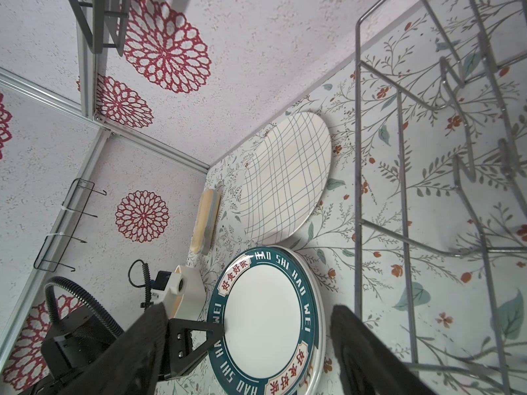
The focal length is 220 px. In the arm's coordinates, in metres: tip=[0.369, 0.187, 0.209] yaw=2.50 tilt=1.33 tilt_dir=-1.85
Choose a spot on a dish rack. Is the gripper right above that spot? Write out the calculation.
Dish rack: pixel (447, 76)
Where the gripper would land: (451, 354)
Error right in the image ≈ 0.119 m
Error up in the image ≈ 0.248 m
Image right, in the arm's axes = (cos(yaw), sin(yaw)) = (cos(2.50), sin(2.50)) = (-0.801, 0.598)
Image up, in the arm's axes = (-sin(yaw), cos(yaw)) = (-0.598, -0.801)
Move = error right × image right + error up × image up = 0.119 × (-0.801, 0.598) + 0.248 × (-0.598, -0.801) = (-0.244, -0.127) m
New position = tip + move = (0.369, 0.187) + (-0.244, -0.127) = (0.125, 0.060) m
Distance to move = √((-0.244)² + (-0.127)²) = 0.275 m
Lined up (within 0.02 m)? 0.275 ≥ 0.02, so no
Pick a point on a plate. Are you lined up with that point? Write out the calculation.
Plate: pixel (289, 165)
Where the gripper would land: (451, 354)
Error right in the image ≈ -0.123 m
Error up in the image ≈ 0.297 m
Image right, in the arm's axes = (cos(yaw), sin(yaw)) = (cos(2.50), sin(2.50)) = (-0.801, 0.598)
Image up, in the arm's axes = (-sin(yaw), cos(yaw)) = (-0.598, -0.801)
Move = error right × image right + error up × image up = -0.123 × (-0.801, 0.598) + 0.297 × (-0.598, -0.801) = (-0.079, -0.311) m
New position = tip + move = (0.369, 0.187) + (-0.079, -0.311) = (0.290, -0.124) m
Distance to move = √((-0.079)² + (-0.311)²) = 0.321 m
Lined up (within 0.02 m)? 0.321 ≥ 0.02, so no
